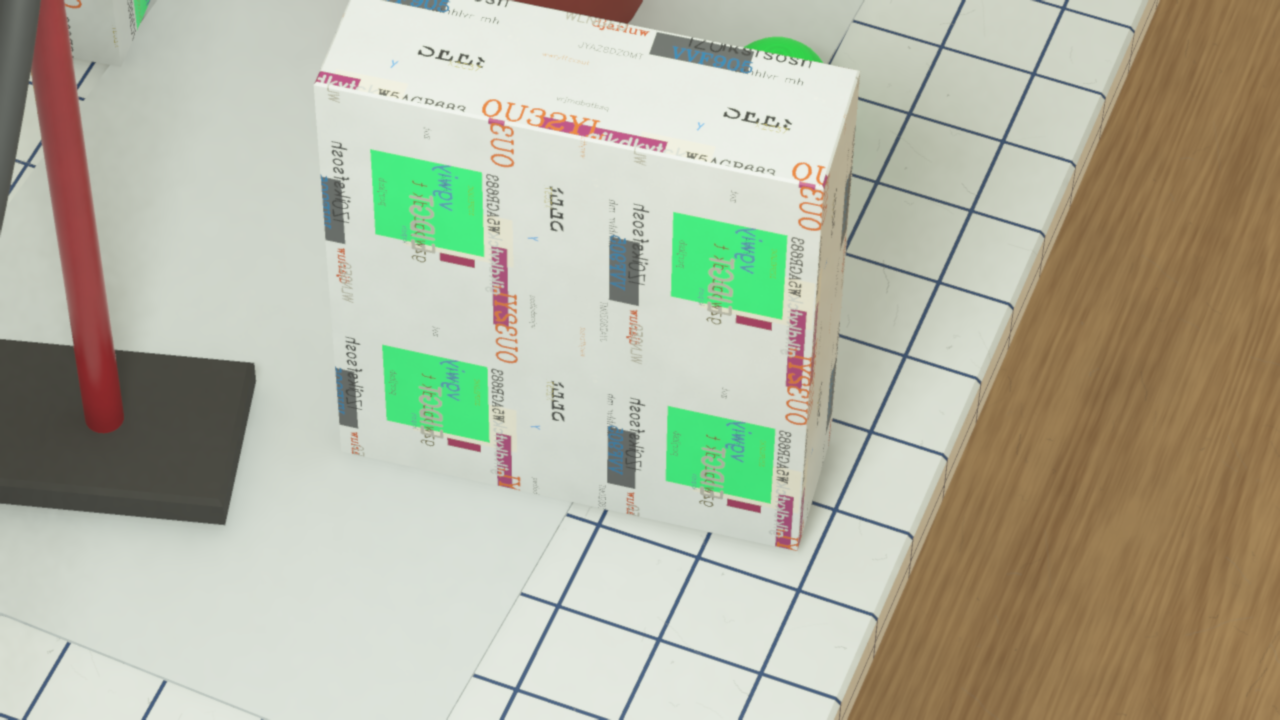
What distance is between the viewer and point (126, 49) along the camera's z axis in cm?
159.9

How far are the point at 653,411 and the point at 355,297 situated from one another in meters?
0.11

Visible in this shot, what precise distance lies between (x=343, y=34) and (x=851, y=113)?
169mm

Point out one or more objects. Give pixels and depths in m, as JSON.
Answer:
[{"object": "box", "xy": [586, 258], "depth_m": 1.358}]

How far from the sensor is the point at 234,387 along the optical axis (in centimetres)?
148.0

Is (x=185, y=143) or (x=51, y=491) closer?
(x=51, y=491)

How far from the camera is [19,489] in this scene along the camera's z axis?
1.45 meters

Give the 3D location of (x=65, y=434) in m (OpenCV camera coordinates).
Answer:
(-0.207, 0.027, 1.466)

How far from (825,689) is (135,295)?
0.31 meters

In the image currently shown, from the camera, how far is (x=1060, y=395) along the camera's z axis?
2403 millimetres

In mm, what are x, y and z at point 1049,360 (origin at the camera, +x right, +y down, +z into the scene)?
(244, 0, 2420)

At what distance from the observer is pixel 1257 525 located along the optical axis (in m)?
2.35

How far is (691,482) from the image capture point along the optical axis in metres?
1.44

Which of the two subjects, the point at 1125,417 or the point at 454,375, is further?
the point at 1125,417

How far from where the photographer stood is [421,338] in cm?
141.5

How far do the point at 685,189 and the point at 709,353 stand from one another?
83 mm

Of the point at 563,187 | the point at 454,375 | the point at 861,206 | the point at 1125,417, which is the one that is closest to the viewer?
the point at 563,187

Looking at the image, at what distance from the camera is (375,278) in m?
1.40
